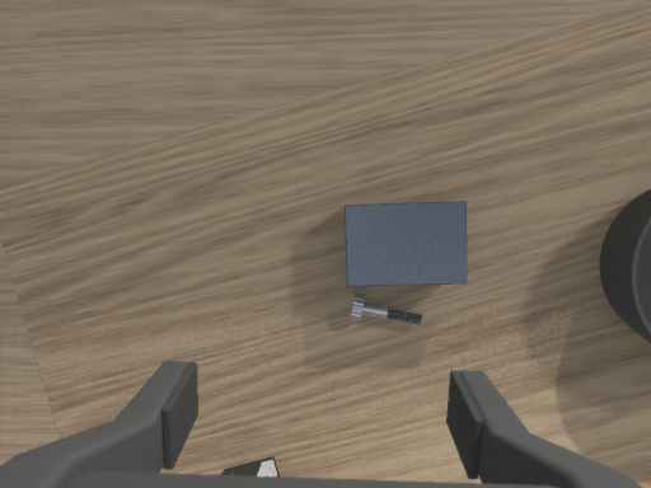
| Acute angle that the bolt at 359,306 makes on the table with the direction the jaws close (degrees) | 9 |
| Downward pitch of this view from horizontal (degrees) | 85 |
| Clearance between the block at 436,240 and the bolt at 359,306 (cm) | 0.9 |
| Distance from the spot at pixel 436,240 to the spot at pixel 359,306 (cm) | 7.0 |
